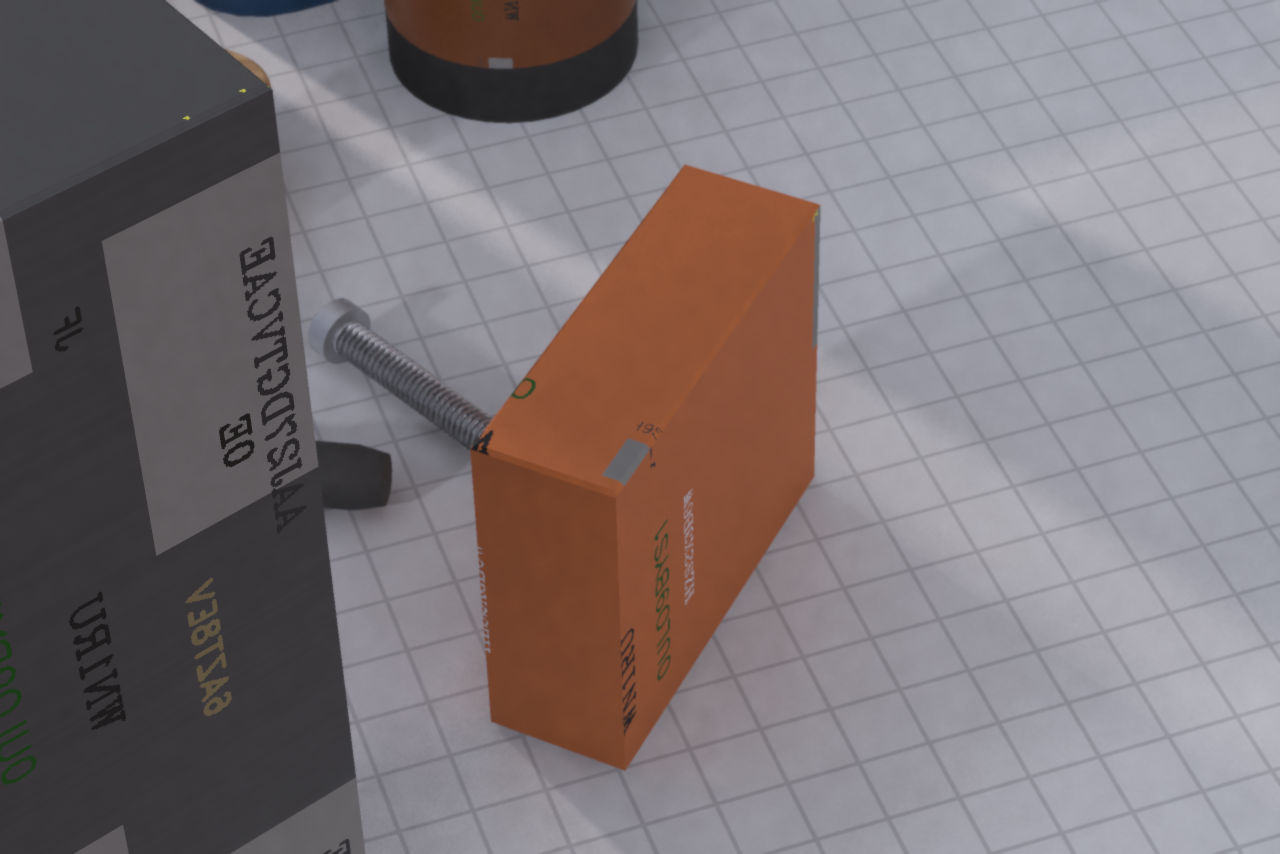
[request] What's the camera depth reading for the spot at (433, 326)?
[reply] Approximately 67.5 cm
[request] So how far away from us is the bolt @ (393, 370) in this picture?
[reply] Approximately 65.2 cm
[request] Tell me whether the spot at (395, 365) is closer to the camera than the box @ (648, 464). Write 1 for yes and 0 for no.
[reply] 0
[request] is the spot at (732, 172) more distant from the lens than the spot at (645, 542)
Write 1 for yes and 0 for no.
[reply] 1
[request] In terms of distance from the camera, does the spot at (275, 542) exceed the spot at (938, 341)? Write 1 for yes and 0 for no.
[reply] 0
[request] For this image, determine the depth of the spot at (349, 680).
[reply] Approximately 60.5 cm
